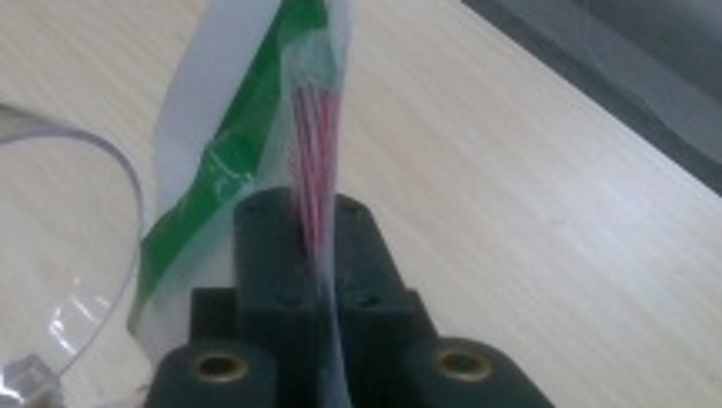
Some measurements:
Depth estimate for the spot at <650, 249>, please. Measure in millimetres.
The spot at <650, 249> sits about 432 mm away.

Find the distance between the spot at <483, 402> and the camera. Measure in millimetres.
68 mm.

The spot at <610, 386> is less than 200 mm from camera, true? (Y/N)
N

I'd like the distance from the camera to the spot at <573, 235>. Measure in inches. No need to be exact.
17 in or so.

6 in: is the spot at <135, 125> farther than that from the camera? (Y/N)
Y

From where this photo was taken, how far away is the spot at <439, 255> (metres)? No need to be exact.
Somewhere near 0.38 m.

